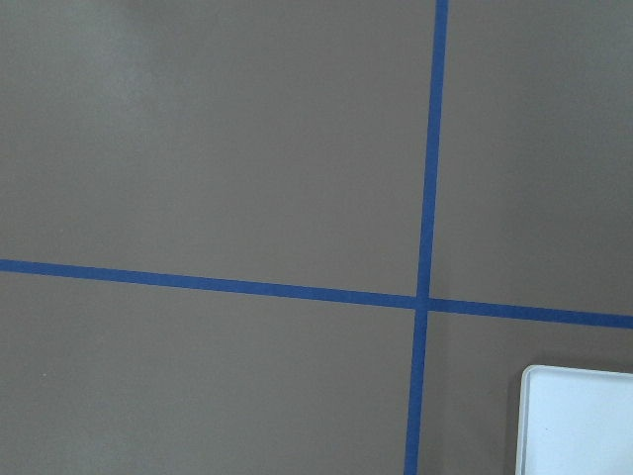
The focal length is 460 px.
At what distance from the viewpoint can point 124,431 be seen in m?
0.376

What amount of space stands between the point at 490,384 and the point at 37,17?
1.639ft

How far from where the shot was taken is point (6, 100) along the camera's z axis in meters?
0.407

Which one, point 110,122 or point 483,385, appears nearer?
point 483,385

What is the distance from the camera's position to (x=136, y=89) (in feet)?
1.306

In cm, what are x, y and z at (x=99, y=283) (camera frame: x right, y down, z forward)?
(-18.3, 3.7, 38.8)

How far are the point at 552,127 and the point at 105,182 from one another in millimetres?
373

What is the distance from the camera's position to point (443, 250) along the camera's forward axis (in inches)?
14.47

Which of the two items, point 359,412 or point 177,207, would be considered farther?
point 177,207

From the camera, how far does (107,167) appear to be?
395 mm

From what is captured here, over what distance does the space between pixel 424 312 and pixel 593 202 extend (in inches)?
6.24

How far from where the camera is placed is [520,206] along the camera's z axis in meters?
0.365

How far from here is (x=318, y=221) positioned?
14.85 inches

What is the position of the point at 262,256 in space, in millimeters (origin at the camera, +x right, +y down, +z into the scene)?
(-45, 14, 379)

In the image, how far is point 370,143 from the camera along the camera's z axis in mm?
379

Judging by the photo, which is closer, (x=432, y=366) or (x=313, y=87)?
(x=432, y=366)

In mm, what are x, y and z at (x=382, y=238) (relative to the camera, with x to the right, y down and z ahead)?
(53, -1, 372)

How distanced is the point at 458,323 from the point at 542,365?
0.069 metres

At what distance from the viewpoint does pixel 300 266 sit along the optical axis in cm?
37.5

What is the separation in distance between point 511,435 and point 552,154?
222 mm

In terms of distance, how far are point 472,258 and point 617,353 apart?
0.427 ft
